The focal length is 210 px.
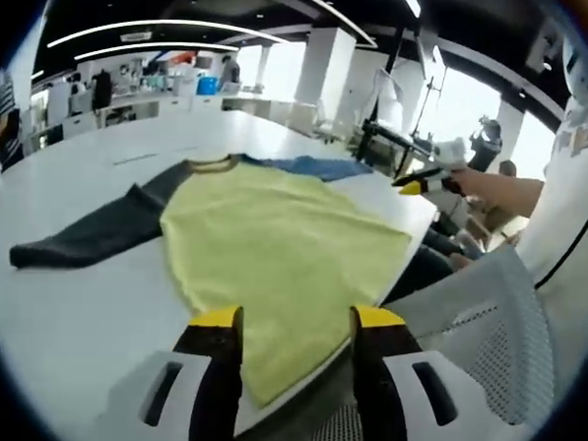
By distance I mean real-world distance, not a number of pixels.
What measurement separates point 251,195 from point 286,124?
10.109ft

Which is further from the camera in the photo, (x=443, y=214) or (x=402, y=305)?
(x=443, y=214)

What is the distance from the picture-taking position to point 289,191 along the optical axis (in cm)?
39.4

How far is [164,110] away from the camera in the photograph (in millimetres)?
1724

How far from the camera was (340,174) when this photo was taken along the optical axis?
0.539 m

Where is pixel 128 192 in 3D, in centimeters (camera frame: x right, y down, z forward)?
(-28.8, -4.9, 27.8)

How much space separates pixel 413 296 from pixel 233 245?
0.227 meters

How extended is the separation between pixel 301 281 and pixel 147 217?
0.236 meters

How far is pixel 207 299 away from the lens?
0.186m

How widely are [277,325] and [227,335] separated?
0.114 meters

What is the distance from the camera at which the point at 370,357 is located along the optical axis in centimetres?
6.6

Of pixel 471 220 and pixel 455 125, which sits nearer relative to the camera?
pixel 471 220

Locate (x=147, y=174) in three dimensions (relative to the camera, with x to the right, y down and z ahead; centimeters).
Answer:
(-30.7, -9.5, 35.2)

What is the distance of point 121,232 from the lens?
0.214 metres

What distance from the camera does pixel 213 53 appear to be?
4.307m

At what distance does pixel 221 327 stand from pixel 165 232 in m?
0.202

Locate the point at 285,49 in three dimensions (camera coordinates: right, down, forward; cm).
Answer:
(-23.5, -441.0, 407.2)

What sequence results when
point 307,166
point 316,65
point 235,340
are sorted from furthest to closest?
point 316,65 > point 307,166 > point 235,340

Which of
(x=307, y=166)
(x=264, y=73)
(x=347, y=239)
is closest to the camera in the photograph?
(x=347, y=239)

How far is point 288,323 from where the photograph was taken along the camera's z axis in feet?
0.611

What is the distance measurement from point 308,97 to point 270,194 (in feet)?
13.732

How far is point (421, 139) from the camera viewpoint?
62.9 centimetres

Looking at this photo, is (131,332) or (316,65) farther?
(316,65)
